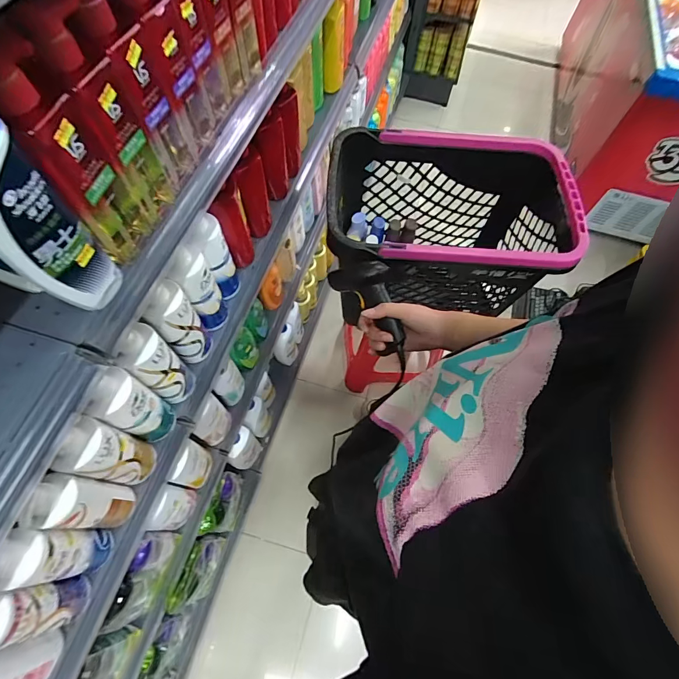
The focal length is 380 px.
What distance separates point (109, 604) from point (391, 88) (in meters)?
2.253

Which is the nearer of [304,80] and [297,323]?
[304,80]

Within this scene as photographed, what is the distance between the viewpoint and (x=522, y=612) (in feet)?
0.649

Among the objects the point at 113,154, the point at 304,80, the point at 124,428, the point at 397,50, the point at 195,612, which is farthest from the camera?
the point at 397,50

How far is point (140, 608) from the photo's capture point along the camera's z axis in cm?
80.2

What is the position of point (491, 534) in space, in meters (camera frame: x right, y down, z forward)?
(0.095, 0.122, 0.236)

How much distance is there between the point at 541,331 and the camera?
12.10 inches

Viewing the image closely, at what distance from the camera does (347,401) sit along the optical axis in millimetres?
1541

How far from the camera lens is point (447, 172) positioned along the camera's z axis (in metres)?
1.015

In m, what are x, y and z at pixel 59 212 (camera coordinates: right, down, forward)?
(-0.254, -0.115, 0.344)

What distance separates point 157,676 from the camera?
96.7cm

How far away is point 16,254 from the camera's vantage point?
1.077 ft

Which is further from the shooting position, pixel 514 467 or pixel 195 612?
pixel 195 612

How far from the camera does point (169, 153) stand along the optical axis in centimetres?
50.4

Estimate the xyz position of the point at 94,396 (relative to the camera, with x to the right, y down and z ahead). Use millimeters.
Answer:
(-339, 79, 525)

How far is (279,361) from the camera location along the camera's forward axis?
1.421 meters

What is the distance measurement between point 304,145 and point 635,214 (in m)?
1.626

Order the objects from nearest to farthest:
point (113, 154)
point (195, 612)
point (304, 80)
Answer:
point (113, 154)
point (304, 80)
point (195, 612)

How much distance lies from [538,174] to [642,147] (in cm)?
93.6

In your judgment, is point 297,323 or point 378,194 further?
point 297,323

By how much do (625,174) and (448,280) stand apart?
1336mm

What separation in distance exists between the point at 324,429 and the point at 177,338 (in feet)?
3.007

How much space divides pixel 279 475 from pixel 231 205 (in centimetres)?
105.1
